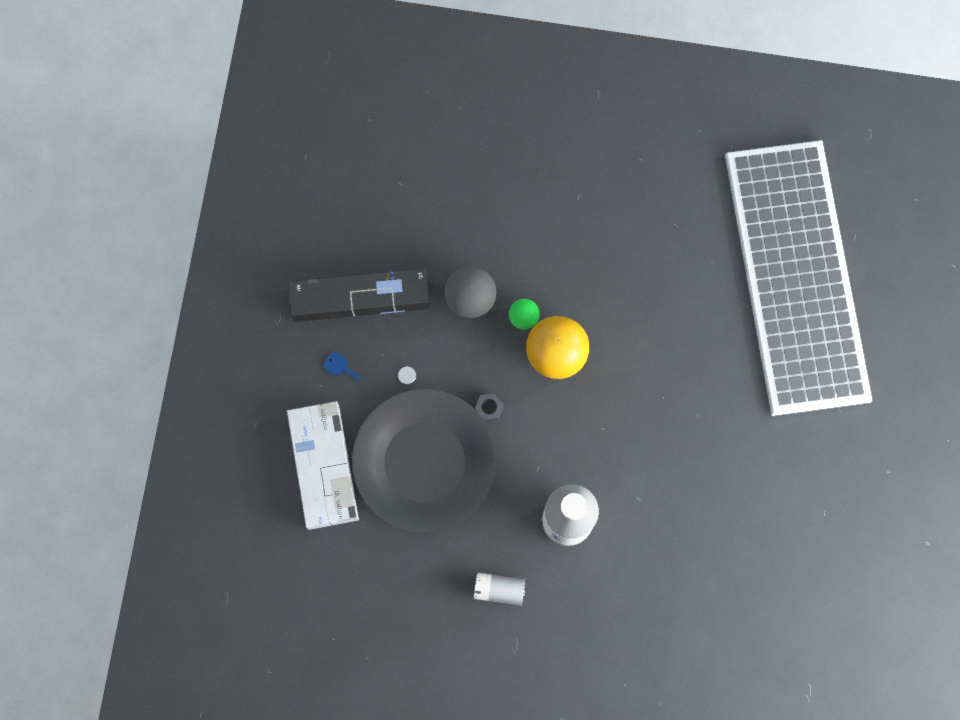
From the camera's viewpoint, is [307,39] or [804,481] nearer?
[804,481]

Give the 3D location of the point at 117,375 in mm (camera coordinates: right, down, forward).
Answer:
(-622, 27, 2675)

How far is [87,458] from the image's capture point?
2.645 meters

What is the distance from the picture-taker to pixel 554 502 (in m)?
1.873

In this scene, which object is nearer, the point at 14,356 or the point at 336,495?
the point at 336,495

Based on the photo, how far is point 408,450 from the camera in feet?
6.592

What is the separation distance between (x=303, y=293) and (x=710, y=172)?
567 mm

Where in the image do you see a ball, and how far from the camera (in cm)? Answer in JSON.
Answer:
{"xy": [524, 314], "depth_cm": 201.0}

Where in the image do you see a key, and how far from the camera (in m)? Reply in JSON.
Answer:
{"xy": [338, 365], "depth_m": 2.034}

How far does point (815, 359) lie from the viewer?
6.627 feet

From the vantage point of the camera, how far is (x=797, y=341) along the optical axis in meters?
2.024

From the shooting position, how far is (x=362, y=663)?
1.957 meters

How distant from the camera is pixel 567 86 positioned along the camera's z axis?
6.946 ft

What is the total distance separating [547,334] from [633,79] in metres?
0.399

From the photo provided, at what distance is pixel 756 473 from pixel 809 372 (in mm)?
148

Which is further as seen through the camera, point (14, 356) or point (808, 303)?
point (14, 356)

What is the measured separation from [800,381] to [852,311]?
118mm

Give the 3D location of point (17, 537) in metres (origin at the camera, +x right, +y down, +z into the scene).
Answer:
(-0.776, 0.298, 2.618)

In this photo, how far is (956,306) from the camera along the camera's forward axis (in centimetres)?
205.0
